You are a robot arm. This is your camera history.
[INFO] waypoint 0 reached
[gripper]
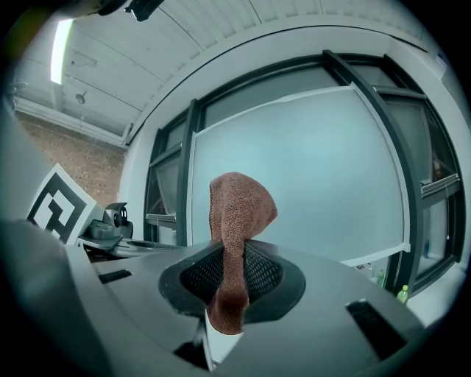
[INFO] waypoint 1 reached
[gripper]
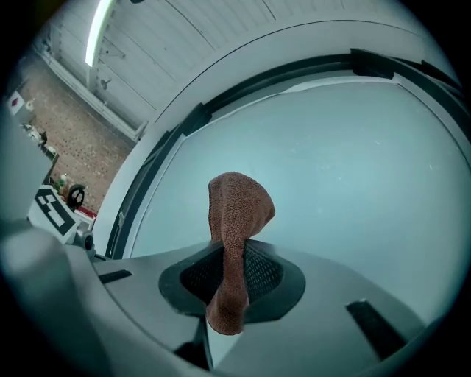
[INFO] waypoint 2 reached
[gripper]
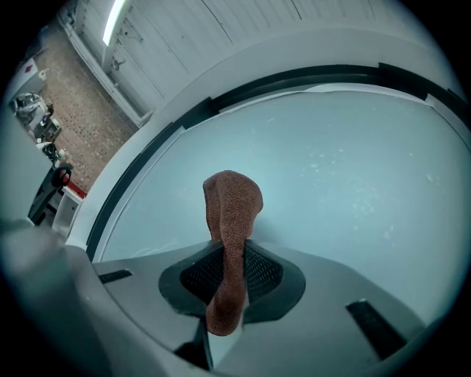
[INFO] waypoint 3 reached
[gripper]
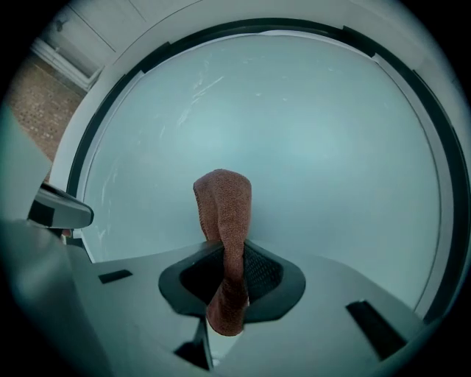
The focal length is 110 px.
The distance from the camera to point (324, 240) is 10.7 cm.
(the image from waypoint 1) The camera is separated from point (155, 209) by 56.6 cm.
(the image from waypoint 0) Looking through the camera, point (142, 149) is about 131.4 cm away.
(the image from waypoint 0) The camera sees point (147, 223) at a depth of 123.8 cm.
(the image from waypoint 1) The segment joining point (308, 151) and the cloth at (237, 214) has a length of 26.3 cm.
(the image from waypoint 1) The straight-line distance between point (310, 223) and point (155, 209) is 72.7 cm.
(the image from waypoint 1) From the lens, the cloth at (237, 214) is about 9.8 cm away.
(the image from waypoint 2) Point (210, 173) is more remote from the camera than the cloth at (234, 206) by 16.2 cm.
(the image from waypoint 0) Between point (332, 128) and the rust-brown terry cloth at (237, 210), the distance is 87.6 cm.
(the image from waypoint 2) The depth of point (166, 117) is 140.8 cm.
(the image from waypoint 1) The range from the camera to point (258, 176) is 29.7 cm.
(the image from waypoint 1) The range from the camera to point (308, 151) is 24.7 cm.
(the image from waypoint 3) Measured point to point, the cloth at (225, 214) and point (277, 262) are 5.8 cm apart.
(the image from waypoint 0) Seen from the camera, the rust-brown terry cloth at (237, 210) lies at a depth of 10.0 cm.
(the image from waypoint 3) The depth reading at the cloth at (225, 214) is 10.0 cm.
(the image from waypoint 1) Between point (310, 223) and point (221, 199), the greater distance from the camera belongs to point (310, 223).
